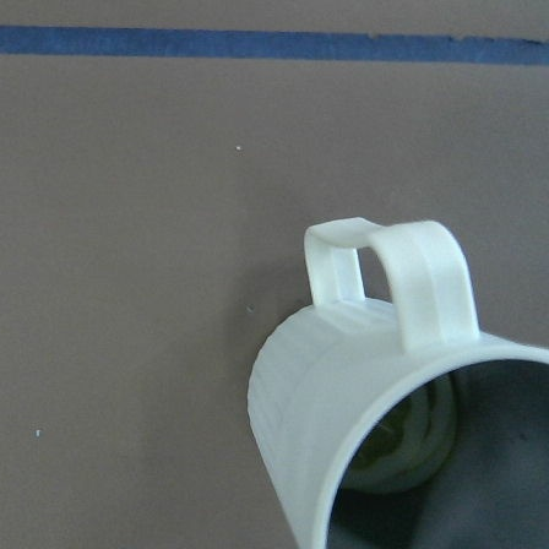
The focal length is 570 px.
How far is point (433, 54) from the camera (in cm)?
21.1
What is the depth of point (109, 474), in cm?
21.3
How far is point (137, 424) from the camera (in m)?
0.212
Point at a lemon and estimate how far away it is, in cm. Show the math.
Location: (407, 442)
Edge pixels: (363, 491), (455, 400)
Span in the image = √((455 - 363)² + (491 - 400)²) = 129 px
Real span ≈ 4.5 cm
Depth = focal length × real span / span in the image = 570 × 4.5 / 129 = 19.9 cm
